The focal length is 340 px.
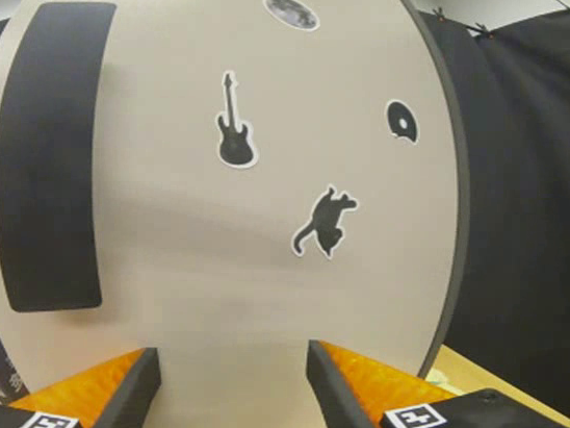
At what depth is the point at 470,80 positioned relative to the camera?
3.022 ft

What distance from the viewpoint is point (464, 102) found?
92.4 centimetres

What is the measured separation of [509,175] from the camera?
92.7cm

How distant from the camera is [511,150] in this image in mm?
926

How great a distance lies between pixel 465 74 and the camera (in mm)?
920

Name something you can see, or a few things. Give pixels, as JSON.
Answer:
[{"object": "guitar", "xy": [234, 124]}, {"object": "pale cabinet door", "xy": [200, 265]}, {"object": "cat", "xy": [325, 223]}, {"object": "tall black handle strip", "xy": [49, 160]}]
